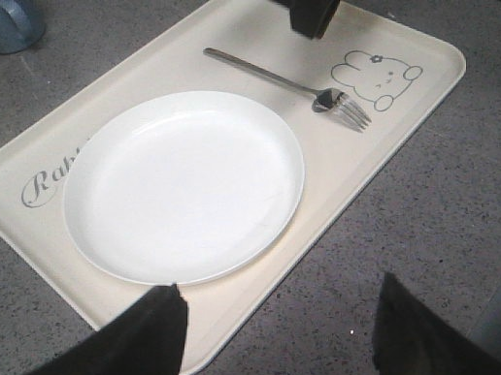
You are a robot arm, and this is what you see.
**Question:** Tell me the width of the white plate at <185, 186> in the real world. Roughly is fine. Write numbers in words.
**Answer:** seven inches

